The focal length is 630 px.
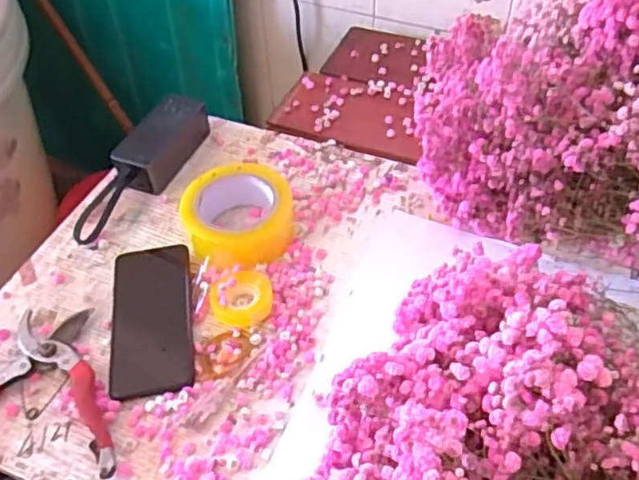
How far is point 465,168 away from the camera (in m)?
0.65

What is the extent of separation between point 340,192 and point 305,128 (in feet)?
0.41

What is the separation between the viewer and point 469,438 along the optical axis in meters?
0.38

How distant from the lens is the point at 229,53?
44.69 inches

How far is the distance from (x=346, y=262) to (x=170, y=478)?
0.27 meters

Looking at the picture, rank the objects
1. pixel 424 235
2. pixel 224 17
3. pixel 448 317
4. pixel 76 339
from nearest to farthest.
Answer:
1. pixel 448 317
2. pixel 76 339
3. pixel 424 235
4. pixel 224 17

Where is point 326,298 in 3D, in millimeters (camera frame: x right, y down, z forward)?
(7, 58, 625)

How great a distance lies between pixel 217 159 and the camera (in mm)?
780

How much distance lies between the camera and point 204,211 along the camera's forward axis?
68.3 cm

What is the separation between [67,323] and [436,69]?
564 mm

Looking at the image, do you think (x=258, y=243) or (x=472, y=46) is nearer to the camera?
(x=258, y=243)

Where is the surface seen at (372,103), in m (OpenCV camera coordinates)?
(0.070, -0.180, 0.835)

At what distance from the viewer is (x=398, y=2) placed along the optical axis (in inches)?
37.67

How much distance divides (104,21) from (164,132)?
2.183 feet

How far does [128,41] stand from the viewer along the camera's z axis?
1264 millimetres

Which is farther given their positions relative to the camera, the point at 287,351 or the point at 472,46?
the point at 472,46

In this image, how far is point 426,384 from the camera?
393mm

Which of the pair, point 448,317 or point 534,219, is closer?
point 448,317

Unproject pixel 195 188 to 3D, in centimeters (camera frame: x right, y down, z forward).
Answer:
(-13.1, -5.5, 67.3)

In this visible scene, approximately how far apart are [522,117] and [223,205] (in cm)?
32.1

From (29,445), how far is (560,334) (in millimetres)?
443

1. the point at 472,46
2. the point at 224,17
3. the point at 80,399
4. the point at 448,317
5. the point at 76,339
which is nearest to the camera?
the point at 448,317

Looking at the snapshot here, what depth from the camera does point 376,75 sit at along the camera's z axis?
0.89 m
